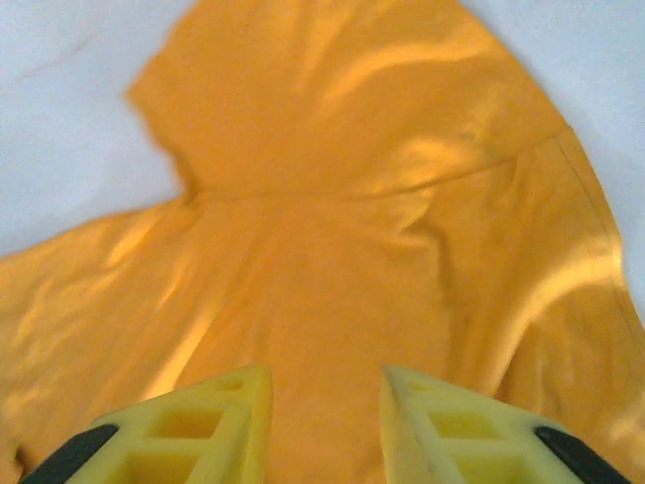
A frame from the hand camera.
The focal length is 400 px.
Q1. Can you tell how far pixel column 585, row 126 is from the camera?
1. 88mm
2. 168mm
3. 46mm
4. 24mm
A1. 2. 168mm

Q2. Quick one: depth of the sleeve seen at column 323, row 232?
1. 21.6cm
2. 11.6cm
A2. 1. 21.6cm

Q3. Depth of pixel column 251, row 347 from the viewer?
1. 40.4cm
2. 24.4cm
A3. 2. 24.4cm

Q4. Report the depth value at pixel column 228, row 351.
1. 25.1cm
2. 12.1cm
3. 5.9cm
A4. 1. 25.1cm

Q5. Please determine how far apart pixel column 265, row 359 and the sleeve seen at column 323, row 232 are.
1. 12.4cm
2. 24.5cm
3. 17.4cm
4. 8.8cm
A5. 4. 8.8cm

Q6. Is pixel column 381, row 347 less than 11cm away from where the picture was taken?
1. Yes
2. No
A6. 2. No

